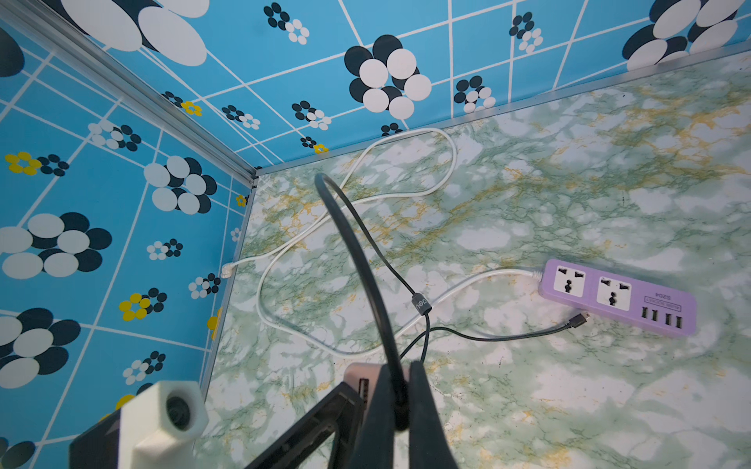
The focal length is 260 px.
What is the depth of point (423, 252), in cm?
47.2
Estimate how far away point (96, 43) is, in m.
0.46
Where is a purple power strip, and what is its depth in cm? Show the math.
Position in the image: (653, 306)
Endpoints: (614, 319), (625, 276)
Span in the image = √((625 − 614)² + (319 − 276)²) = 44 px
Actual span ≈ 5.3 cm
Depth = focal length × actual span / span in the image = 260 × 5.3 / 44 = 31.3 cm
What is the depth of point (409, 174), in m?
0.55
